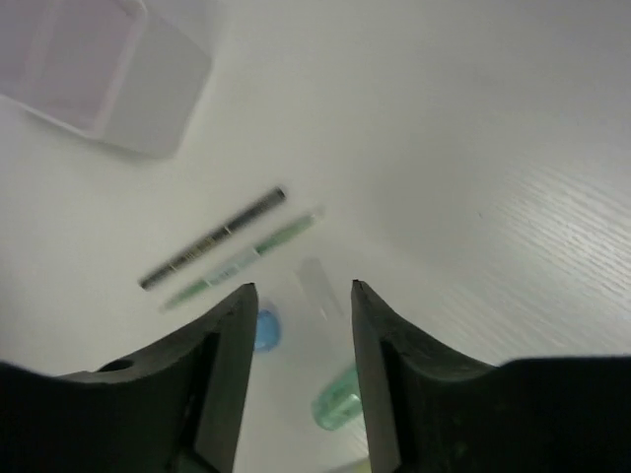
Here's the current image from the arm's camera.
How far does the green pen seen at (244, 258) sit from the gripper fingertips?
Approx. 142mm.
